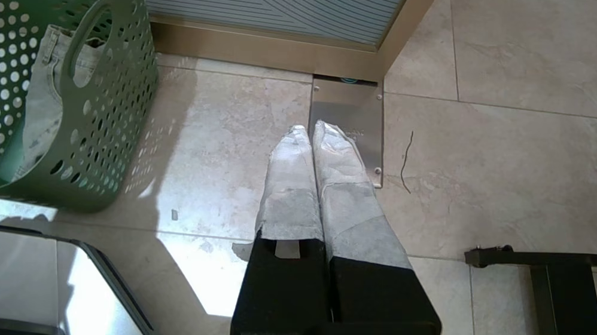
I'd like the distance from the camera to the point at (228, 118). (Unit: centimetres) around 77.6 cm
Depth reading at the point at (322, 82) (centimetres)? around 82.2 cm
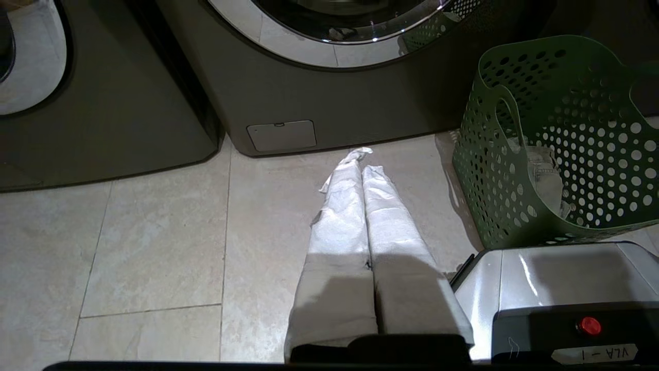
I'd like the distance from the camera to the green perforated laundry basket located at (556, 145). (Unit: centimetres) around 78.6 cm
Depth reading at the point at (451, 127) (centimetres)? around 94.3 cm
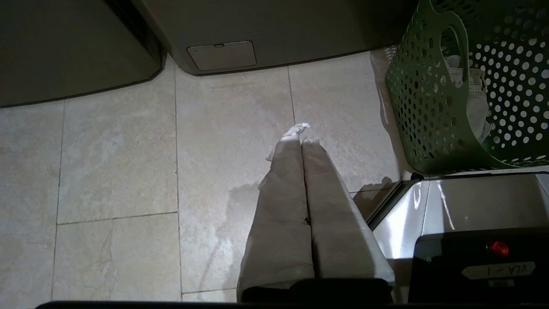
I'd like the distance from the camera to the basket located at (424, 111). (Unit: centimetres) around 58.2 cm
Depth reading at the point at (40, 215) (centimetres)? around 77.4 cm
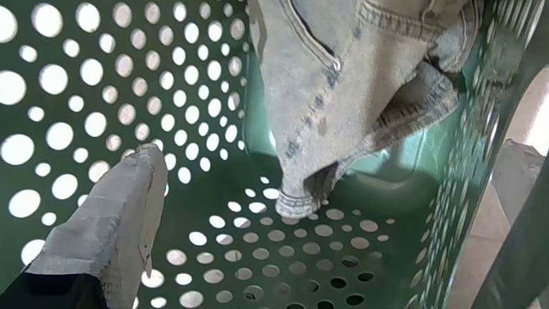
I'd like the distance from the camera to the denim located at (346, 63). (Unit: centimetres) around 34.7 cm
Depth reading at the point at (459, 99) (centimetres)? around 37.6 cm
